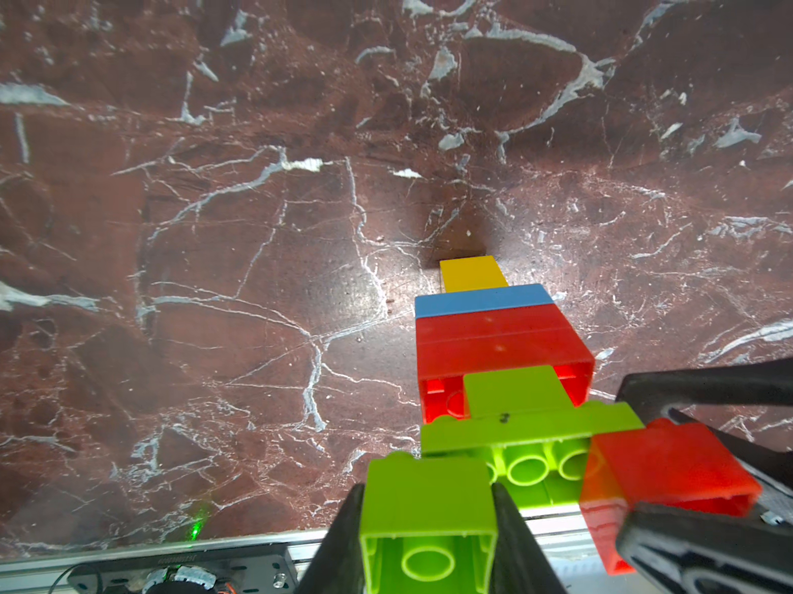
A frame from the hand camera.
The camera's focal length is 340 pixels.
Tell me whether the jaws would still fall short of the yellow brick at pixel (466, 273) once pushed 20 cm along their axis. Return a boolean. false
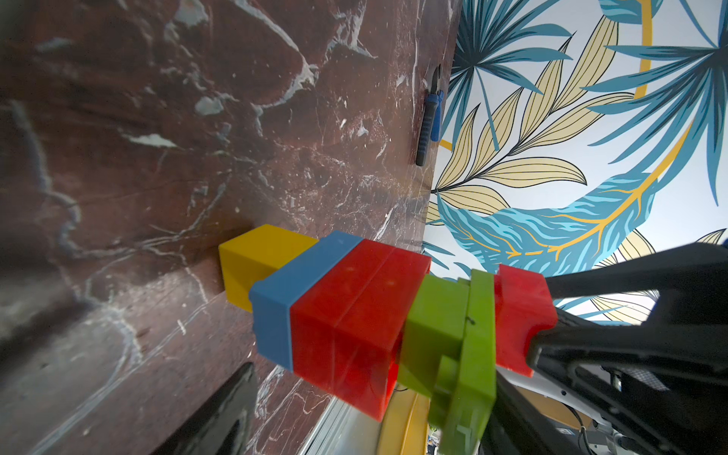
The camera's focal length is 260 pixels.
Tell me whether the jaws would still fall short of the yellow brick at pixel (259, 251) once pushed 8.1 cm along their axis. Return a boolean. false
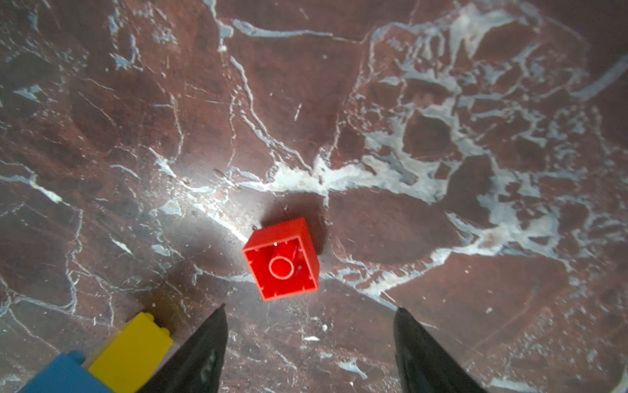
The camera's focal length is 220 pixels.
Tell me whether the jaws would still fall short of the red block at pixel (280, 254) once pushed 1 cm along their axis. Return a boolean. true
